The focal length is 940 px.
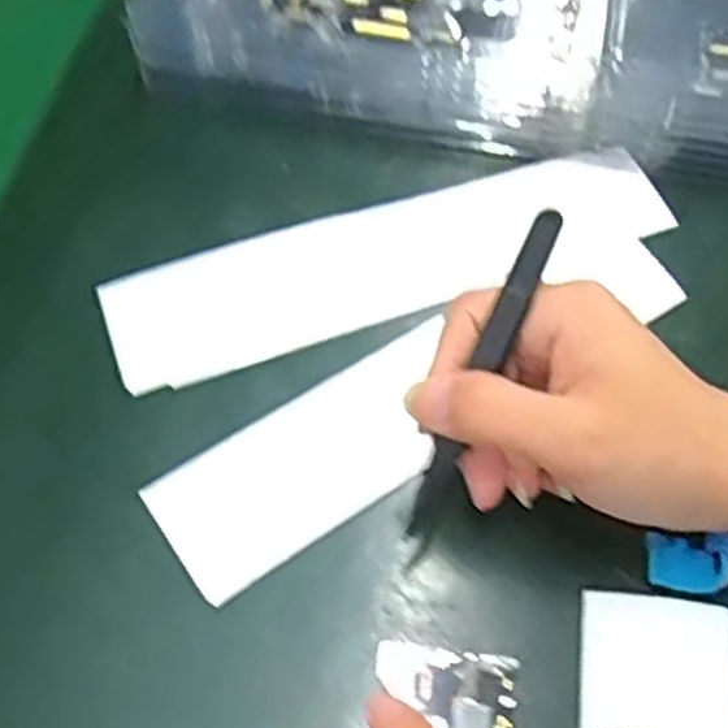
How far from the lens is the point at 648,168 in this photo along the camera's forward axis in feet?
1.33

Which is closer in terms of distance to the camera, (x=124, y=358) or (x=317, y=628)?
(x=317, y=628)

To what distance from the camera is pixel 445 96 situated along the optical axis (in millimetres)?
408

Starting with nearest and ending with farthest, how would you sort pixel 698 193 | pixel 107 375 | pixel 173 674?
1. pixel 173 674
2. pixel 107 375
3. pixel 698 193

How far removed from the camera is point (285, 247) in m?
0.39

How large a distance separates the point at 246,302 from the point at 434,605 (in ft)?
0.46

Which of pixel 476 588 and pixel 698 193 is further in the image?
pixel 698 193

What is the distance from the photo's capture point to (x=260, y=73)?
41.6 cm

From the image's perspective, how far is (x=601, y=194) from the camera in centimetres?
40.1

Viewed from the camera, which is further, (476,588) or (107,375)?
(107,375)

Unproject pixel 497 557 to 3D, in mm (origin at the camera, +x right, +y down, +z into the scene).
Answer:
(46, 66, 321)

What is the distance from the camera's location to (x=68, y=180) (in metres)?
0.41

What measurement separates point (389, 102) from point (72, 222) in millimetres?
143

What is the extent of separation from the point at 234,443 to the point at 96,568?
6.4 centimetres

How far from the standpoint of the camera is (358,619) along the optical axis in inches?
12.47

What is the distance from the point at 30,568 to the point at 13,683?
36mm

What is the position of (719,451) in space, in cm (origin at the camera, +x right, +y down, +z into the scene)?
(10.7, 2.6, 27.9)

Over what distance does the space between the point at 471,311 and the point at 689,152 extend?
16.2 centimetres

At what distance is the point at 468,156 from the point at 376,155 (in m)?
0.04

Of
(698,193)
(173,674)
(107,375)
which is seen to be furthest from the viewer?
(698,193)

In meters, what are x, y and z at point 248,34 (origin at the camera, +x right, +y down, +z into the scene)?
(-0.050, -0.144, 0.419)

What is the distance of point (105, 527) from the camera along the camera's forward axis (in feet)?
1.06

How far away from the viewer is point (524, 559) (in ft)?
1.05
